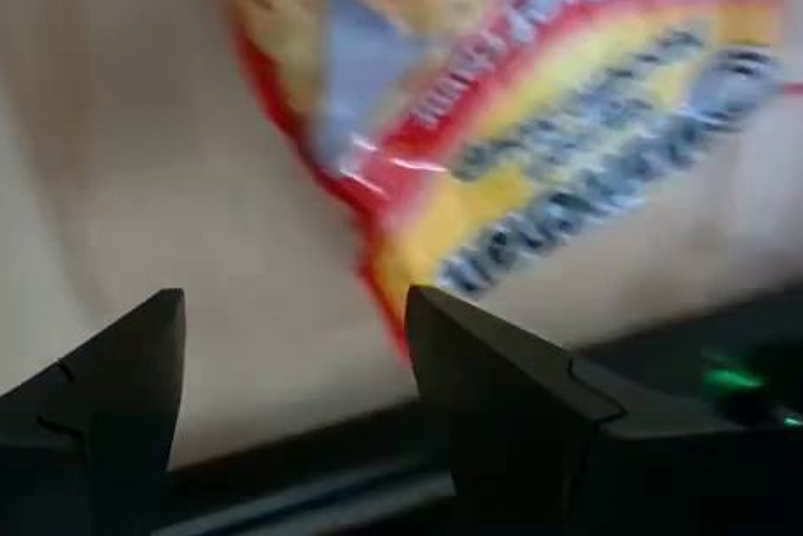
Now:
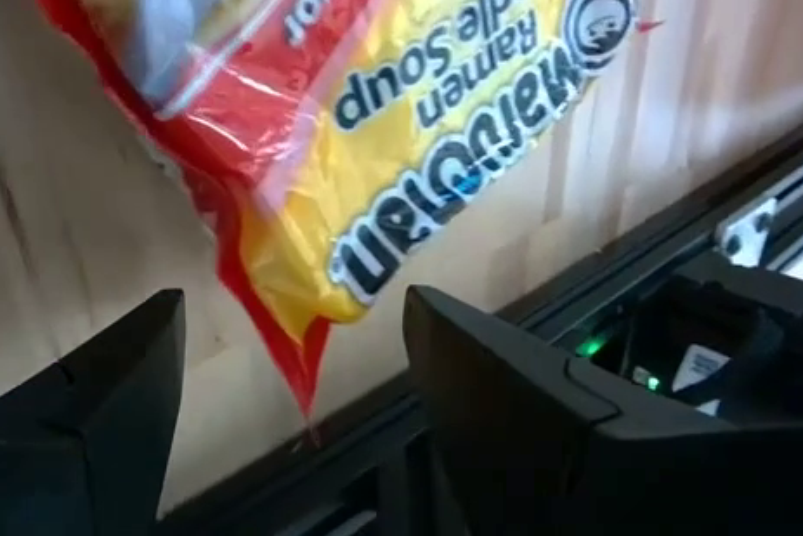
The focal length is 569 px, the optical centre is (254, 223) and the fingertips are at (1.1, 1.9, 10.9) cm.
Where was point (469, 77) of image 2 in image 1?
[580, 144]
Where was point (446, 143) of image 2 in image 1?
[551, 192]
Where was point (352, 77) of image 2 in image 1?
[473, 147]
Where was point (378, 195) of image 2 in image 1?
[484, 229]
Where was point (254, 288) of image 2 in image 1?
[376, 285]
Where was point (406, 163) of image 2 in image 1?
[511, 207]
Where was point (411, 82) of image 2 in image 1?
[524, 150]
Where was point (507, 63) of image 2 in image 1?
[621, 132]
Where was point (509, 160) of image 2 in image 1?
[615, 207]
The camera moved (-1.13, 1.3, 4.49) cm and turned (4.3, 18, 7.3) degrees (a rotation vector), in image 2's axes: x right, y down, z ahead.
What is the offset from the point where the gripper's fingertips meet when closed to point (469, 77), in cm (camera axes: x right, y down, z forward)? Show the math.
In image 1: (580, 144)
Lens distortion: small
Corrected for the turn = (580, 144) rotated by (-4.3, -18, -7.3) degrees = (363, 168)
Shift in x = 363 - 469 = -106 px
Pixels from centre = 363 - 254 = 109 px
Depth = (focal length * move right - pixels from centre * move ahead) / shift = (569 * (-1.13) - 109 * 4.49) / (-106) = (-642.97 - 489.41) / (-106) = -1132.38 / (-106) = 10.7 cm
Right of the camera = (x - centre x) * depth / focal length = (469 - 254) * 10.7 / 569 = 4.0 cm
Down from the camera = (y - centre y) * depth / focal length = (77 - 223) * 10.7 / 569 = -2.7 cm
Offset = (right, down, depth) - fingertips = (4.0, -2.7, 10.7) - (1.1, 1.9, 10.9) = (2.9, -4.6, -0.2) cm
Would the fingertips close on that exact spot? no
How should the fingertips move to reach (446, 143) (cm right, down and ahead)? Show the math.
In image 1: (551, 192)
Lens distortion: small
Corrected for the turn = (551, 192) rotated by (-4.3, -18, -7.3) degrees = (347, 213)
Shift in x = 347 - 446 = -99 px
Pixels from centre = 347 - 254 = 93 px
Depth = (focal length * move right - pixels from centre * move ahead) / shift = (569 * (-1.13) - 93 * 4.49) / (-99) = (-642.97 - 417.57) / (-99) = -1060.54 / (-99) = 10.7 cm
Right of the camera = (x - centre x) * depth / focal length = (446 - 254) * 10.7 / 569 = 3.6 cm
Down from the camera = (y - centre y) * depth / focal length = (143 - 223) * 10.7 / 569 = -1.5 cm
Offset = (right, down, depth) - fingertips = (3.6, -1.5, 10.7) - (1.1, 1.9, 10.9) = (2.5, -3.4, -0.2) cm
Would the fingertips close on that exact spot? no
